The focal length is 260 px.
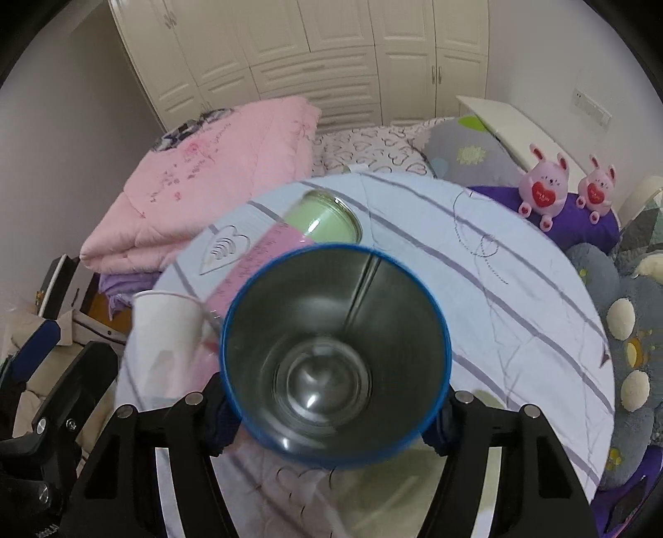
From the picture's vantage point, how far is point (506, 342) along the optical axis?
17.0 centimetres

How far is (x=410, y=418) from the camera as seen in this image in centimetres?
7.5

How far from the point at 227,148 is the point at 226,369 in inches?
36.36

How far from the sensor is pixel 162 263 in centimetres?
70.2

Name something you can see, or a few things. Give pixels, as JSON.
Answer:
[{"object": "blue cup", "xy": [336, 368]}]

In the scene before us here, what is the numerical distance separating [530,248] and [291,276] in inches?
10.21

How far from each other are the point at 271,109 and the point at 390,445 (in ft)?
4.10

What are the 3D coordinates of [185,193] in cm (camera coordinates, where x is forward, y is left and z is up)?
(66.9, 43.3, 28.0)

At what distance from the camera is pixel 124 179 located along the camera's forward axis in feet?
6.63

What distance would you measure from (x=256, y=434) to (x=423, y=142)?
1205 millimetres

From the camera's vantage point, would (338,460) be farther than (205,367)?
No

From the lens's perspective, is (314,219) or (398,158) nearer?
(314,219)

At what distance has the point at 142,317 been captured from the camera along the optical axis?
0.559ft

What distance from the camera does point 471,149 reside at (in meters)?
0.75

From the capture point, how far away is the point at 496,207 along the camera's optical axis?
0.24m

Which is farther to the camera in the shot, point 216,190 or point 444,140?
point 444,140

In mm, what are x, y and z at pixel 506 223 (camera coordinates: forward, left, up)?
(230, -203, 68)

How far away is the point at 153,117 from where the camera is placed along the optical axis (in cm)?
221.1
